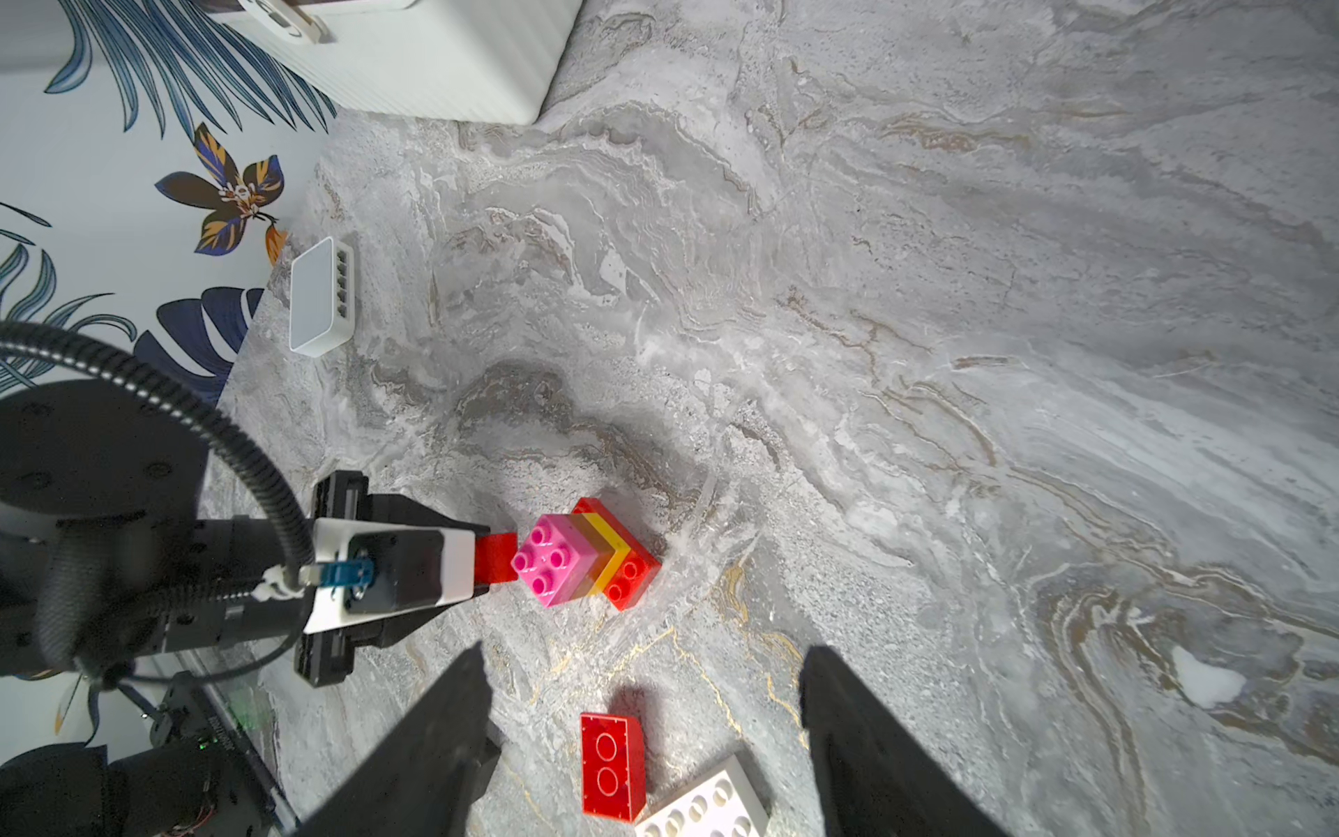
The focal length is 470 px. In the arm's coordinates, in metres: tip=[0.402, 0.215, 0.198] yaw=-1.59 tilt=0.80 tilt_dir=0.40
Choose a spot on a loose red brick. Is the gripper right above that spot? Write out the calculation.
Loose red brick: at (611, 764)
Spot straight below the gripper: (779, 589)
Gap right in the picture ≈ -0.095 m
Gap up in the picture ≈ -0.092 m
Picture right, in the arm's axes = (cos(yaw), sin(yaw)) = (cos(-1.59), sin(-1.59)) = (-0.019, -1.000)
Picture up, in the arm's axes = (-sin(yaw), cos(yaw)) = (1.000, -0.019)
Move = gap right × picture right + gap up × picture up = -0.095 × (-0.019, -1.000) + (-0.092) × (1.000, -0.019) = (-0.090, 0.097) m
New position = tip + move = (0.402, 0.215) + (-0.090, 0.097) = (0.312, 0.312) m
Length of the move = √((-0.090)² + 0.097²) = 0.132 m
Lined up (within 0.02 m)? 0.132 ≥ 0.02, so no
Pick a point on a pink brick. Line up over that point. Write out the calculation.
Pink brick: at (554, 559)
Spot straight below the gripper: (779, 589)
Gap right in the picture ≈ -0.100 m
Gap up in the picture ≈ 0.015 m
Picture right, in the arm's axes = (cos(yaw), sin(yaw)) = (cos(-1.59), sin(-1.59)) = (-0.019, -1.000)
Picture up, in the arm's axes = (-sin(yaw), cos(yaw)) = (1.000, -0.019)
Move = gap right × picture right + gap up × picture up = -0.100 × (-0.019, -1.000) + 0.015 × (1.000, -0.019) = (0.017, 0.100) m
New position = tip + move = (0.402, 0.215) + (0.017, 0.100) = (0.419, 0.315) m
Length of the move = √(0.017² + 0.100²) = 0.101 m
Already lined up (within 0.02 m)? 0.101 ≥ 0.02, so no
